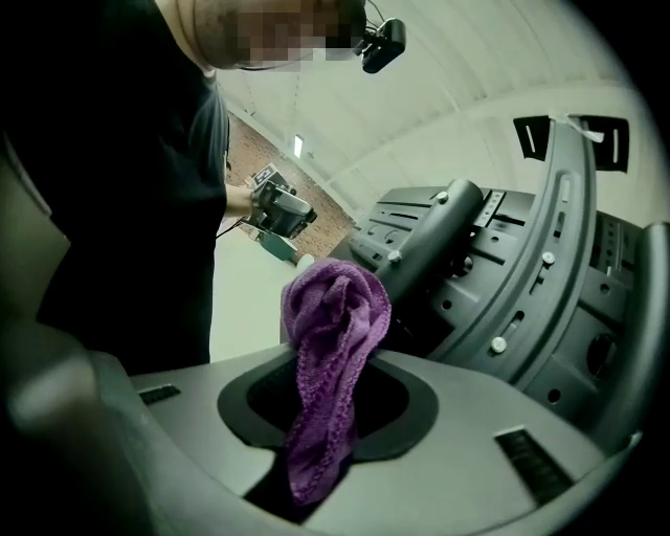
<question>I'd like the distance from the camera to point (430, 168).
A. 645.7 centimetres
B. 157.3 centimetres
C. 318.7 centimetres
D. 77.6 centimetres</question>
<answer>B</answer>
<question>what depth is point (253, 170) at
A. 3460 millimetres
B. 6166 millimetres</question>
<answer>A</answer>
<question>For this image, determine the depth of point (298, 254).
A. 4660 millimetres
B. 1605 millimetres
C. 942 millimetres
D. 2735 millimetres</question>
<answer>A</answer>
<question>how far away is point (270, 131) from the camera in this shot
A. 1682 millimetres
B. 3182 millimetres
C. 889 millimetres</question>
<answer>B</answer>
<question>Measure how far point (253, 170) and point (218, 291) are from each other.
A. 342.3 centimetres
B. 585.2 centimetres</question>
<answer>A</answer>
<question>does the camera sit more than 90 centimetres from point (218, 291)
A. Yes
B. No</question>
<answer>A</answer>
